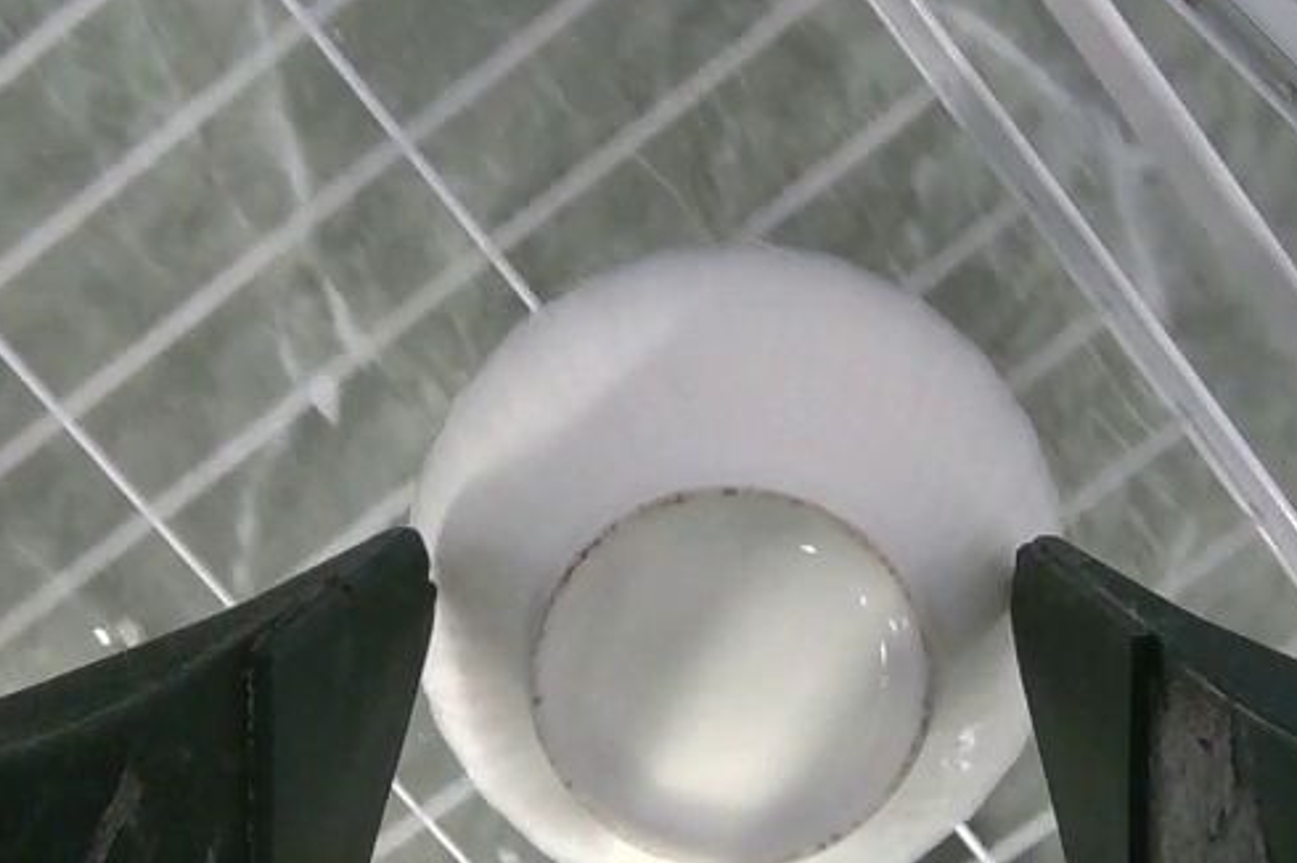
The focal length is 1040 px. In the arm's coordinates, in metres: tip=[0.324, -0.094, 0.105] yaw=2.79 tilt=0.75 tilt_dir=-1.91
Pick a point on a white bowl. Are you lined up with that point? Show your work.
White bowl: pixel (731, 499)
Where the gripper would land if lowered straight down: (739, 549)
Error right in the picture ~ -0.001 m
Error up in the picture ~ 0.010 m
Picture right, in the arm's axes = (cos(yaw), sin(yaw)) = (cos(2.79), sin(2.79)) = (-0.939, 0.344)
Picture up, in the arm's axes = (-sin(yaw), cos(yaw)) = (-0.344, -0.939)
Move = error right * picture right + error up * picture up = -0.001 * (-0.939, 0.344) + 0.010 * (-0.344, -0.939) = (-0.003, -0.010) m
Goal = tip + move = (0.324, -0.094) + (-0.003, -0.010) = (0.321, -0.104) m
Length of the move = sqrt((-0.003)**2 + (-0.010)**2) = 0.010 m
Lined up (within 0.02 m)? 0.010 < 0.02, so yes
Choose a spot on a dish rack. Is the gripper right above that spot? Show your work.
Dish rack: pixel (284, 93)
Where the gripper would land if lowered straight down: (739, 549)
Error right in the picture ~ -0.105 m
Error up in the picture ~ 0.081 m
Picture right, in the arm's axes = (cos(yaw), sin(yaw)) = (cos(2.79), sin(2.79)) = (-0.939, 0.344)
Picture up, in the arm's axes = (-sin(yaw), cos(yaw)) = (-0.344, -0.939)
Move = error right * picture right + error up * picture up = -0.105 * (-0.939, 0.344) + 0.081 * (-0.344, -0.939) = (0.071, -0.112) m
Goal = tip + move = (0.324, -0.094) + (0.071, -0.112) = (0.395, -0.206) m
Length of the move = sqrt(0.071**2 + (-0.112)**2) = 0.133 m
Lined up (within 0.02 m)? 0.133 >= 0.02, so no
